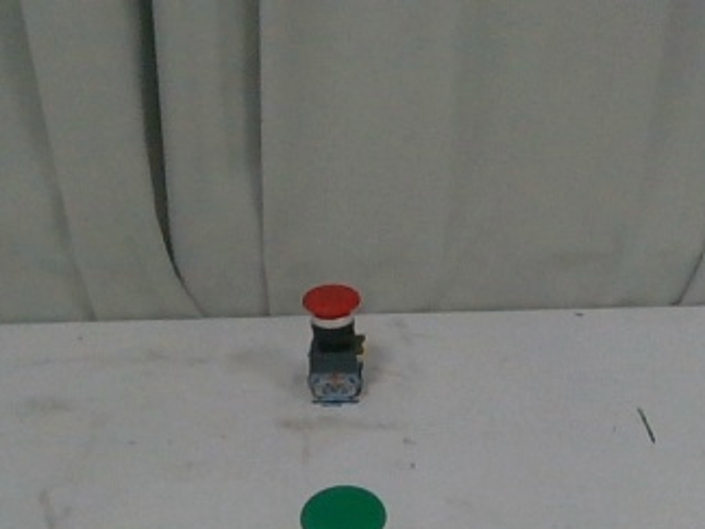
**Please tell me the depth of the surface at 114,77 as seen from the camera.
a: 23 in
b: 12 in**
a

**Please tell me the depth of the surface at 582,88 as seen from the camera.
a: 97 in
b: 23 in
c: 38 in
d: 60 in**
b

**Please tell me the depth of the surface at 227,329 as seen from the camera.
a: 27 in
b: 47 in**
a

